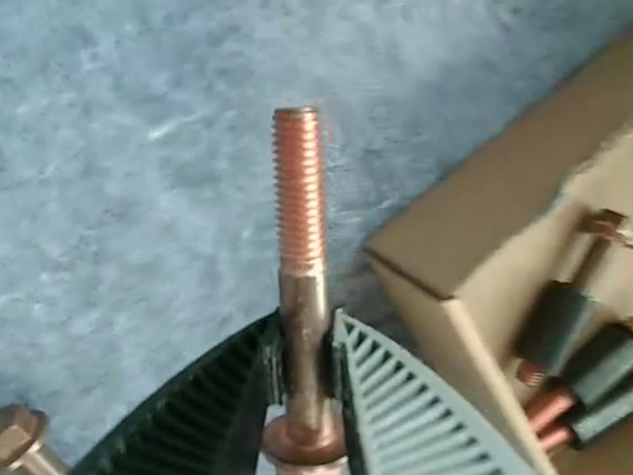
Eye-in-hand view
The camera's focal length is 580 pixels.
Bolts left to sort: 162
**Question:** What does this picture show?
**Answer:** It shows a ribbed two-fingered gripper holding a threaded metal bolt next to a cardboard box of similar parts.

**Question:** Depth reading at the spot at pixel (159, 421)? Tell me briefly.
**Answer:** 9.6 centimeters, roughly.

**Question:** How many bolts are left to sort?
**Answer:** There are 162 bolts left to sort.

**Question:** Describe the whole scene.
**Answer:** A gripper with two ribbed fingers holds a copper-coloured bolt upright over a mottled blue-grey surface. On the right is an open cardboard box with more bolts, some fitted with dark sleeves. Part of another bolt shows at the lower left.

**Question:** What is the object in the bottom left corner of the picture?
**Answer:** It is a copper-coloured bolt, with its hex head showing.

**Question:** How far does the camera sit from the copper bolt at (302, 260)? Answer in a sentence.
**Answer:** I'd estimate 11.9 centimeters.

**Question:** From where this photo was taken, how far away is the spot at pixel (199, 345)? Answer in a sentence.
**Answer:** The camera is 18.5 centimeters from the spot at pixel (199, 345).

